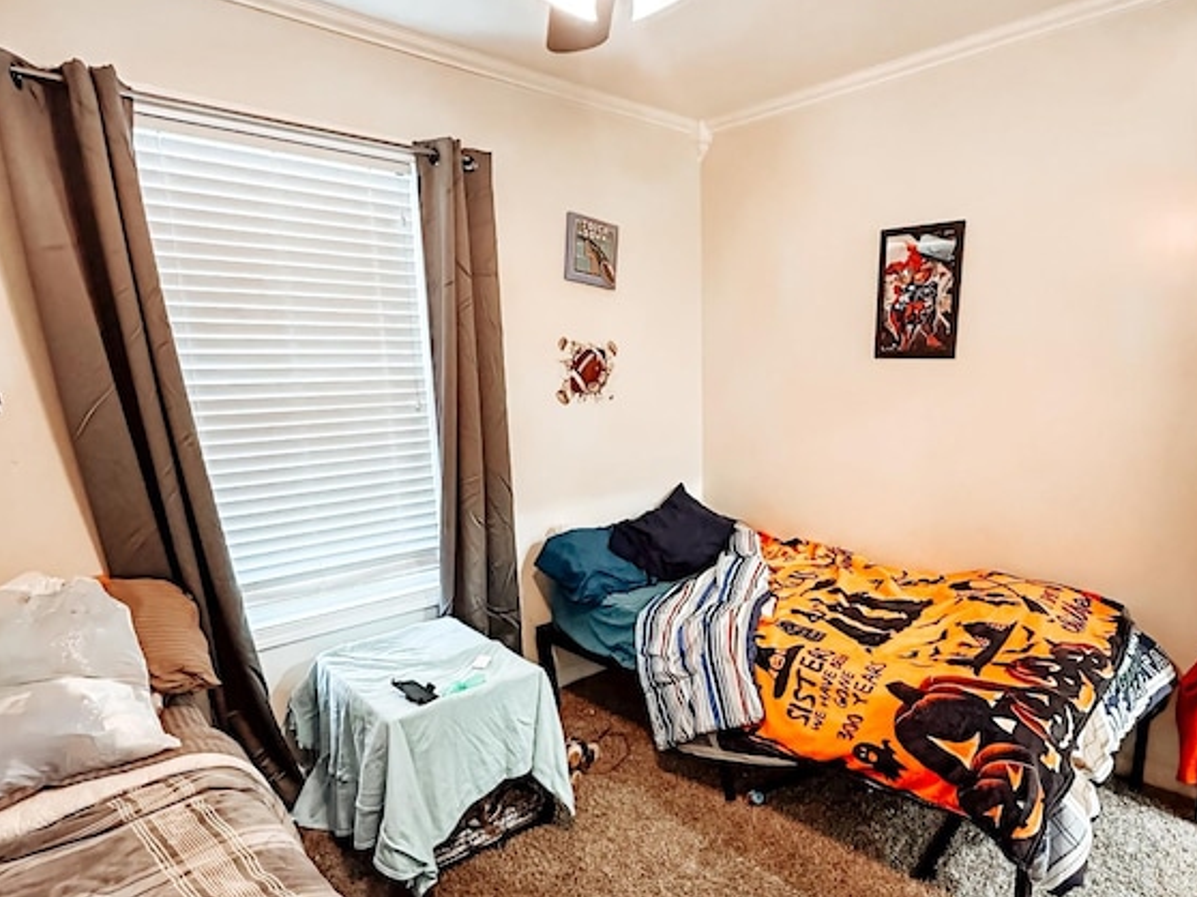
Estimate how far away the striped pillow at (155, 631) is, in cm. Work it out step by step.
Edges: (140, 578), (196, 693)
Actual size ~ 32.4 cm
Size in pixels = sqrt((196 - 140)**2 + (693 - 578)**2) = 128 px
Focal length ~ 730 px
Distance from the camera = focal length * actual size / size in pixels = 730 * 32.4 / 128 = 184.8 cm
